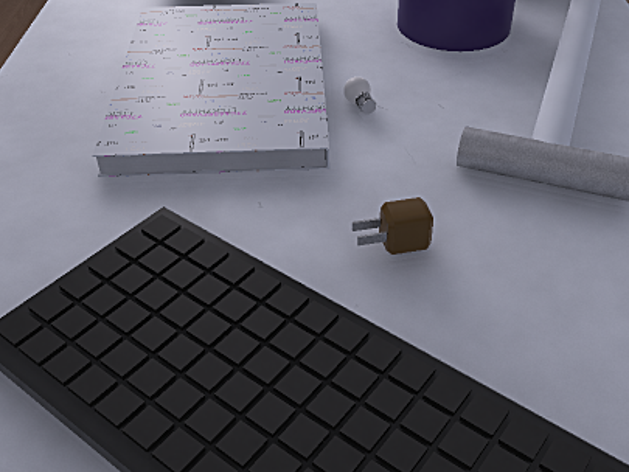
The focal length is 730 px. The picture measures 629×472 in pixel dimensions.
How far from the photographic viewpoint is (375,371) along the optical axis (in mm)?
349

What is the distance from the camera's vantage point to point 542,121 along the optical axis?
0.490 m

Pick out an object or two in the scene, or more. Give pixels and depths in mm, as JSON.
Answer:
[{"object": "bulb", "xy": [359, 93], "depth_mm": 535}, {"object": "plug", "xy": [399, 227], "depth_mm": 411}]

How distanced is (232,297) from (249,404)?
0.067m

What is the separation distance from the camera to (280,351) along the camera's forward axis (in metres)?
0.358

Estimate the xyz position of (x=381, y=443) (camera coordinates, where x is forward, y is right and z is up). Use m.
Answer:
(0.320, 0.029, -0.090)

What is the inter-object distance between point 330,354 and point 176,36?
35.6 cm

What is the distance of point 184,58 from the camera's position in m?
0.576

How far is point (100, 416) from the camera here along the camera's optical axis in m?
0.334

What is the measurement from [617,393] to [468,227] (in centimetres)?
13.3

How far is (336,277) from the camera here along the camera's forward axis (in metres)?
0.416

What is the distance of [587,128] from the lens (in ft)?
1.719

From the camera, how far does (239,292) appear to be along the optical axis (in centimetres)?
38.5

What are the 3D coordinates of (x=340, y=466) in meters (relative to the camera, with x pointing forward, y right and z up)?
(0.309, 0.011, -0.096)
